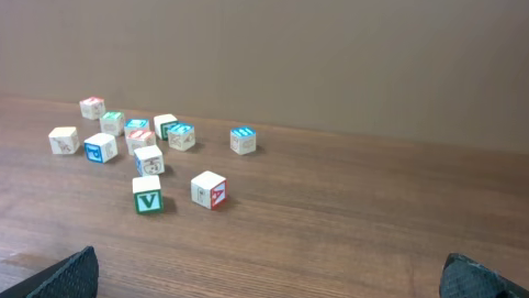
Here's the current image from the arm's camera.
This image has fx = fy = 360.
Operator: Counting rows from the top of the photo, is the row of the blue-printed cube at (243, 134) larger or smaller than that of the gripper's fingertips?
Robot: Smaller.
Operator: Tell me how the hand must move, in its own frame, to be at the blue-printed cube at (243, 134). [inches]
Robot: 1.7 to the left / 5.5 down / 16.0 forward
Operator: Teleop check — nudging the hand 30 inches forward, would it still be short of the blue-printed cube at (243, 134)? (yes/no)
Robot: No.
